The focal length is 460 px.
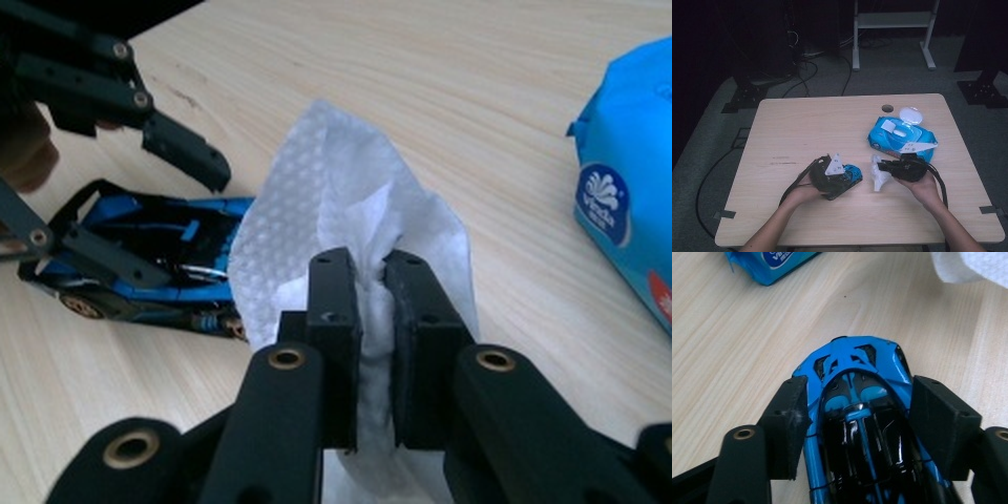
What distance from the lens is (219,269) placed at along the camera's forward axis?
19.2 cm

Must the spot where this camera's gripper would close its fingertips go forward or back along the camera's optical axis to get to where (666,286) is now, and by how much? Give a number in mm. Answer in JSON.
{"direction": "forward", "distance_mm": 33}

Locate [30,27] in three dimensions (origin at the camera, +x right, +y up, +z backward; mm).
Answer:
(-119, 87, -172)

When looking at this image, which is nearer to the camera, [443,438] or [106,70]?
[443,438]

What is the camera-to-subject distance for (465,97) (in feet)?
0.92

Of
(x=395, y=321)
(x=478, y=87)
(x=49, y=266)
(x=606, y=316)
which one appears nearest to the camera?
(x=395, y=321)

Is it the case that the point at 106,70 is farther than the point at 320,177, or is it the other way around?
the point at 106,70

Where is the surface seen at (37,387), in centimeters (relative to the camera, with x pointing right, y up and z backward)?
(-13.6, -6.2, -20.1)

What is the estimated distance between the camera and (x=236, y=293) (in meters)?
0.13

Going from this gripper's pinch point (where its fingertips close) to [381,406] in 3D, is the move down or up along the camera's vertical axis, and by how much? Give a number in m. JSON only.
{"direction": "down", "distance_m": 0.023}

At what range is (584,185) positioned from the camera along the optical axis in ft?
0.58

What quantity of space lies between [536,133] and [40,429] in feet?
0.90

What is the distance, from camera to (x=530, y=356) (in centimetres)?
16.7

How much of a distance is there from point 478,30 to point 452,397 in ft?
1.07

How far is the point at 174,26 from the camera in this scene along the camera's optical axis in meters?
0.47

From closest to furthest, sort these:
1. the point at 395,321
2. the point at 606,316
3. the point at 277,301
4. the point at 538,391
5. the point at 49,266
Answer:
the point at 538,391
the point at 395,321
the point at 277,301
the point at 606,316
the point at 49,266

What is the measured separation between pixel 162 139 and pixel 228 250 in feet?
0.18

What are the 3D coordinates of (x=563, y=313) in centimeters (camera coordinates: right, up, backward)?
(8.6, -2.3, -17.5)

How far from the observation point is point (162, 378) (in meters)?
0.19

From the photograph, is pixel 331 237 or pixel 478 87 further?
pixel 478 87

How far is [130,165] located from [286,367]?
287 millimetres

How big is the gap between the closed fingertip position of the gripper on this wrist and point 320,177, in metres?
0.03

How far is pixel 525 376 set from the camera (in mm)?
65

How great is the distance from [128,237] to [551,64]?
26.5 cm

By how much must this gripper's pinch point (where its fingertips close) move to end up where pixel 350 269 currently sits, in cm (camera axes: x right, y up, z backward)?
(-0.2, 0.3, 1.8)

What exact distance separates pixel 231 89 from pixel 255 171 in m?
0.11

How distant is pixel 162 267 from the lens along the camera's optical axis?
190 millimetres
